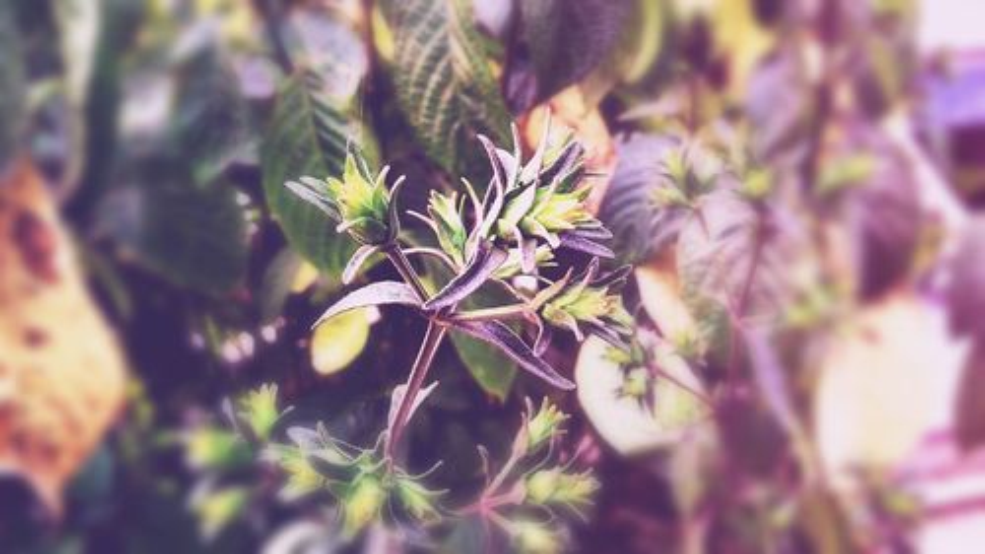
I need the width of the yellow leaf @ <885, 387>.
It's about 3.8 centimetres across.
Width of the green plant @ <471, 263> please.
6.4 centimetres
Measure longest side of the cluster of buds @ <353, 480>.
Best guess, 3.2 centimetres.
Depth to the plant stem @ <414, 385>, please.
Roughly 30.9 centimetres.
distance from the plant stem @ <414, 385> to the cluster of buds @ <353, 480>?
About 2.1 centimetres apart.
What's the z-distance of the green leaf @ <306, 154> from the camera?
Depth: 34.3 centimetres.
